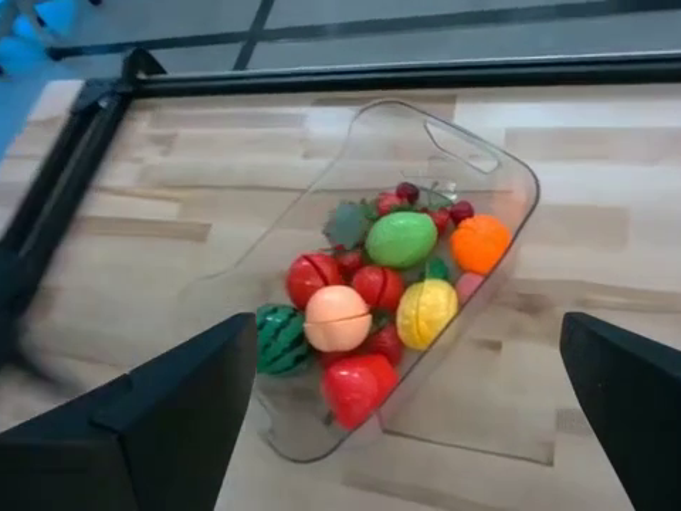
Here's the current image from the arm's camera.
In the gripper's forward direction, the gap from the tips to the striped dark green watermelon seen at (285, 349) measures 224 mm.
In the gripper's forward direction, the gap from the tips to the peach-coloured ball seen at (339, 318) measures 211 mm.
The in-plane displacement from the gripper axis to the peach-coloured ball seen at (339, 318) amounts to 41 mm to the left and 111 mm down.
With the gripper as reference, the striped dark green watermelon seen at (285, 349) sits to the left.
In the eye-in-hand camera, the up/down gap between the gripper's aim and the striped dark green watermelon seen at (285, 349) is 147 mm down.
